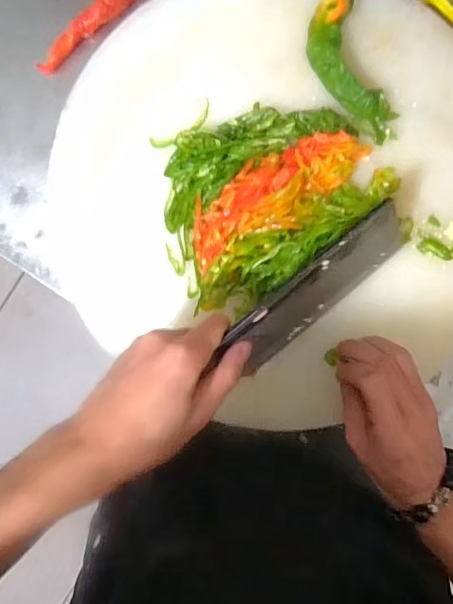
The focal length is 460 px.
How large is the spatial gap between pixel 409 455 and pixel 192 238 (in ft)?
0.798

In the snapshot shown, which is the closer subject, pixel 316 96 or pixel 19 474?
pixel 19 474

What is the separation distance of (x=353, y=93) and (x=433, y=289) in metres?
0.189

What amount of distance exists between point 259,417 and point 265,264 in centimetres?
13.3

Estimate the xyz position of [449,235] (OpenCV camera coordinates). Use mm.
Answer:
(198, -60, 391)

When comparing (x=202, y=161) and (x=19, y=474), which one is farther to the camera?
(x=202, y=161)

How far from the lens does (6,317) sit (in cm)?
143.2

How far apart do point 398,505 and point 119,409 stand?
0.752ft

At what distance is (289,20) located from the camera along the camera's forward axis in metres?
0.377

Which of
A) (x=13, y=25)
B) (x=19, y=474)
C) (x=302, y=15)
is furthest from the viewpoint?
(x=13, y=25)

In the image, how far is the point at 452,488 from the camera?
0.368m

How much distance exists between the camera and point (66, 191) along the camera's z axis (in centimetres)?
43.7

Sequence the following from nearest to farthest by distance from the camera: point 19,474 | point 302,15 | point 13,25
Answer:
point 19,474
point 302,15
point 13,25

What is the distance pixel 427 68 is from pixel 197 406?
34.0 centimetres

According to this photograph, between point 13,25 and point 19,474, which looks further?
point 13,25

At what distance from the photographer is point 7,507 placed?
0.939 ft

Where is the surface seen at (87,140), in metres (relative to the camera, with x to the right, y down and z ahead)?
(-0.124, -0.149, 0.418)

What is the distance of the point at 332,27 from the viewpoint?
1.206 feet

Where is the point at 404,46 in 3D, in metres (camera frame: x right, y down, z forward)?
(0.159, -0.228, 0.373)

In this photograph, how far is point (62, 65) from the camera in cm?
51.2

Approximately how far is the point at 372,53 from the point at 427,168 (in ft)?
0.378

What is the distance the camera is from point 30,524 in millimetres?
285

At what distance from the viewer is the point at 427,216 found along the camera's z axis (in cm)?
39.4
